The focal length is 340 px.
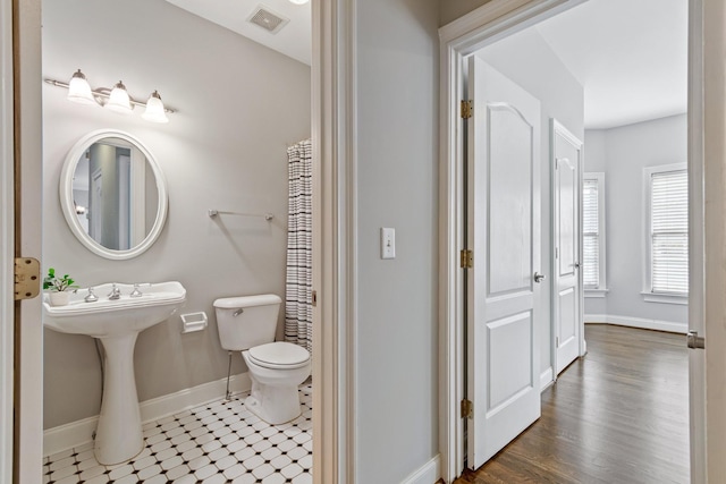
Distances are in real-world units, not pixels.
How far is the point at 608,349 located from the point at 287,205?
377 cm

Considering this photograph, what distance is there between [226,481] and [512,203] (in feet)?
6.75

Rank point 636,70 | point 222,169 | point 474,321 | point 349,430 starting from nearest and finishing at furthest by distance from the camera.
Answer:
point 349,430, point 474,321, point 222,169, point 636,70

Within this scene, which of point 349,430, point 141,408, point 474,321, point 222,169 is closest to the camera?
point 349,430

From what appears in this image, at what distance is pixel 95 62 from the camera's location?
2.01 m

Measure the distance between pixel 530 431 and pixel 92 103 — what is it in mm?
3216

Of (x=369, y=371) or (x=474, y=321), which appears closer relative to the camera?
(x=369, y=371)

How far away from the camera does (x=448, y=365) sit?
1614 mm

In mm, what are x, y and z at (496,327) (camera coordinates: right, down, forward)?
(711, 454, 1821)

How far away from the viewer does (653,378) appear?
2.94 metres

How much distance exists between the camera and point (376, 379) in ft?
4.48

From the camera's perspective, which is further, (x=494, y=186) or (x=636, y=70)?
(x=636, y=70)

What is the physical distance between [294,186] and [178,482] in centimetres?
200

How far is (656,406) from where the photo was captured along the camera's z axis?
2416mm

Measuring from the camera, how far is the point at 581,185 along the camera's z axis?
348cm

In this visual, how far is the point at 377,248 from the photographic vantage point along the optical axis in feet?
4.52

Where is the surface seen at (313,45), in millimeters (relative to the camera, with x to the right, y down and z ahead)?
(-184, -732, 1272)

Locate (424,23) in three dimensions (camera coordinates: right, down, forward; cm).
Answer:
(29, -101, 158)

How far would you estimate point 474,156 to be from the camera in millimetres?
1670

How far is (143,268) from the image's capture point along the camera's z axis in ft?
7.10

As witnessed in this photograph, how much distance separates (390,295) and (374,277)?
12 cm

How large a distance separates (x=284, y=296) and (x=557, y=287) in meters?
2.30
